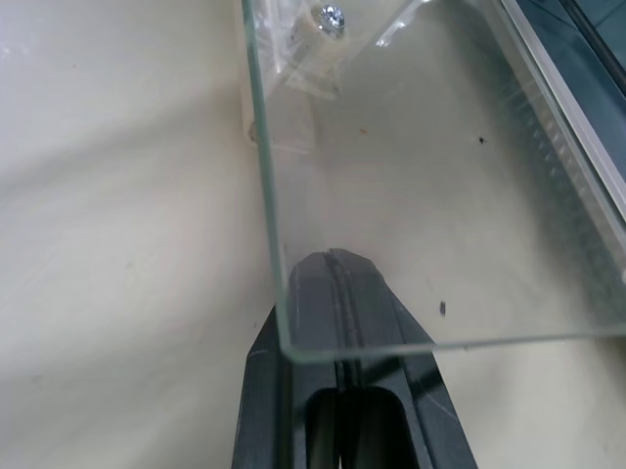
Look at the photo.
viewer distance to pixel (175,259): 0.10 m.
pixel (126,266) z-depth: 0.09 m.
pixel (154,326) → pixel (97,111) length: 0.06 m.
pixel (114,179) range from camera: 0.10 m.
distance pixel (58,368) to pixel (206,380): 0.03 m.
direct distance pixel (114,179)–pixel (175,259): 0.03 m.
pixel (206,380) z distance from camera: 0.09 m.
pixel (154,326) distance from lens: 0.09 m.
